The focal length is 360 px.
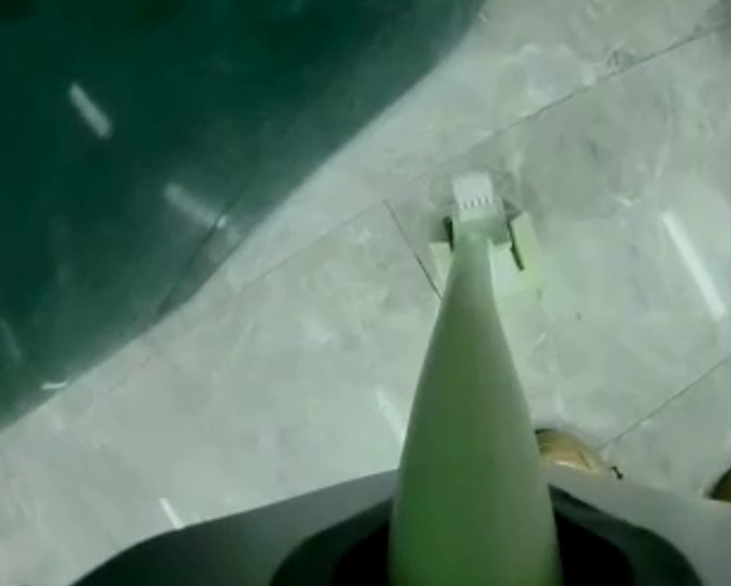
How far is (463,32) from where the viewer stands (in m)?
0.361

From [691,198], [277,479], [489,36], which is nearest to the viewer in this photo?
[691,198]

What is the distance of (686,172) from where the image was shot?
12.25 inches

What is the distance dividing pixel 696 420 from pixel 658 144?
14.24 inches

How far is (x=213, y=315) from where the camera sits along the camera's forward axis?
479 mm

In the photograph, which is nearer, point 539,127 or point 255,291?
point 539,127

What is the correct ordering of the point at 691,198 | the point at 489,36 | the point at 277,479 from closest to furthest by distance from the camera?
the point at 691,198, the point at 489,36, the point at 277,479

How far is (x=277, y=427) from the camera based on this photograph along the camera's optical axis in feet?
1.500

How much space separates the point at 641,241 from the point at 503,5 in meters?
0.366

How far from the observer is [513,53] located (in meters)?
0.371

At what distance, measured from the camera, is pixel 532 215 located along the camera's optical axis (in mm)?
368

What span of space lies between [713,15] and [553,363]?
0.585m

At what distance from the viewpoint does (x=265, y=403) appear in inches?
18.13

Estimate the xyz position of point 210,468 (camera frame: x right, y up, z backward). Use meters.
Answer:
(-0.224, -0.240, -0.490)

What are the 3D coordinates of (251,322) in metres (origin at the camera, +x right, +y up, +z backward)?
(-0.143, -0.037, -0.463)

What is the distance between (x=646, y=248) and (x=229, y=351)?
20.89 inches

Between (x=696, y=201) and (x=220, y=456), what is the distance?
0.708m

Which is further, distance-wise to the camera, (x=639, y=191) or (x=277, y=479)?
(x=277, y=479)

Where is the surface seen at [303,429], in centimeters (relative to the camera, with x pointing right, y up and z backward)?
(-8.0, -16.8, -44.7)

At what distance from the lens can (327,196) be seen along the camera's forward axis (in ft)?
1.424

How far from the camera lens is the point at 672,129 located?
0.314 m

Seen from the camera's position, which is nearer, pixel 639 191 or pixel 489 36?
pixel 639 191

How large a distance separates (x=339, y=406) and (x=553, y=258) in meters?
0.305
